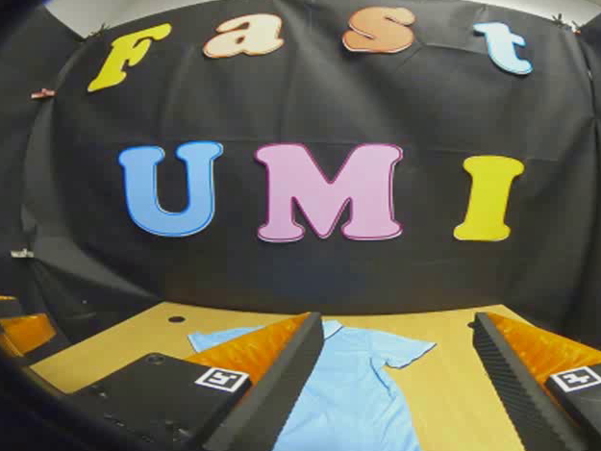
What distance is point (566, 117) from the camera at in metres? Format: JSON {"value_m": 0.522}
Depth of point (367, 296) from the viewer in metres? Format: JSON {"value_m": 0.817}
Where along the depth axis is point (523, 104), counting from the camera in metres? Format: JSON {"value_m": 0.568}
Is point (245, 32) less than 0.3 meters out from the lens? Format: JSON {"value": false}
